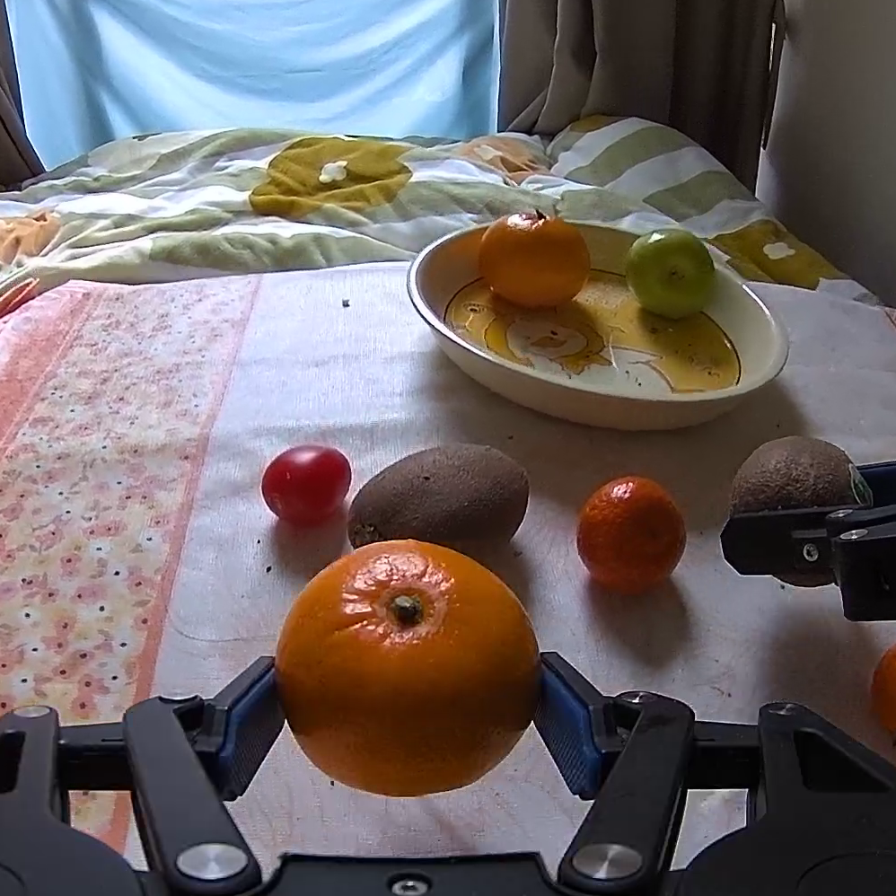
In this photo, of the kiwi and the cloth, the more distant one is the cloth.
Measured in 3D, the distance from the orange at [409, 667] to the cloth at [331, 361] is 24.0 cm.
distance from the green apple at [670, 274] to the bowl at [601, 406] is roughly 12.9 cm
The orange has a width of 5.1 cm.
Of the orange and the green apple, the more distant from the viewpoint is the green apple.
